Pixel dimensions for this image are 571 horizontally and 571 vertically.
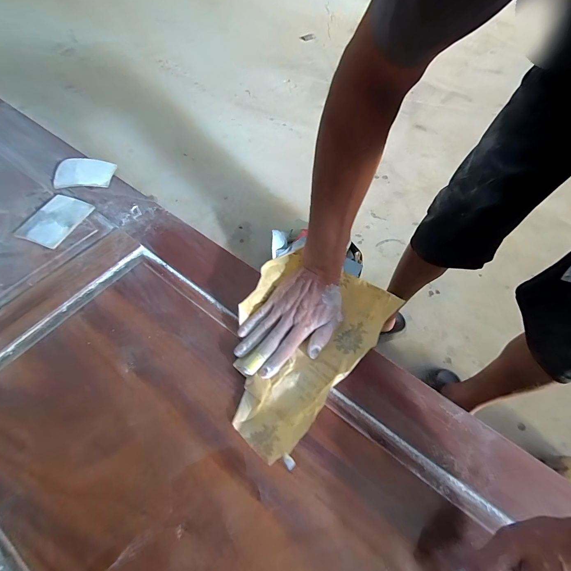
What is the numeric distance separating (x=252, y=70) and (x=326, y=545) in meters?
1.92

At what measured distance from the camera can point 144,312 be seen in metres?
0.42

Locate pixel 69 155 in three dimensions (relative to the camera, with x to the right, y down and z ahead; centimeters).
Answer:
(-42.4, -25.7, 57.2)

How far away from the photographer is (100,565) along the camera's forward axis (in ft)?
0.95

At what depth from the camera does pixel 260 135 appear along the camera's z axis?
4.307 ft

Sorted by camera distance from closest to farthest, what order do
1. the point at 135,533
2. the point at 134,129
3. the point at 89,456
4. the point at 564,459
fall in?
the point at 135,533 < the point at 89,456 < the point at 564,459 < the point at 134,129

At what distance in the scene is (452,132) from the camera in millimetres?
1417

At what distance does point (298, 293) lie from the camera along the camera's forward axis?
416 mm

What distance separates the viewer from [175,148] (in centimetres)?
121.2

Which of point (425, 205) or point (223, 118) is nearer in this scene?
point (425, 205)

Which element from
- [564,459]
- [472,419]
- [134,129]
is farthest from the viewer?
[134,129]

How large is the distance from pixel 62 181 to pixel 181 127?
0.93m

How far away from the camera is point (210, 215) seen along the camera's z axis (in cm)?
105.1

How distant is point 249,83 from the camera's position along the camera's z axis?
1.50 m

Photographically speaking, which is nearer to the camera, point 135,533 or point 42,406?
point 135,533

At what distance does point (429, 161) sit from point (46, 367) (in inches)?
58.18

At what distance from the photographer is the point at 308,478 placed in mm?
337

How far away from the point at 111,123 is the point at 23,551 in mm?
1493

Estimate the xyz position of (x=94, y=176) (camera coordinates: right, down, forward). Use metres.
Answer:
(-0.352, -0.202, 0.537)

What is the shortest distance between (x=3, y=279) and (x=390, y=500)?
59.6cm

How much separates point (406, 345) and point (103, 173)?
84.6cm

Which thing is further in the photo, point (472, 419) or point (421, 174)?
point (421, 174)

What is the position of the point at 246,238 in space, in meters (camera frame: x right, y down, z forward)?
(-0.132, -0.164, 1.002)
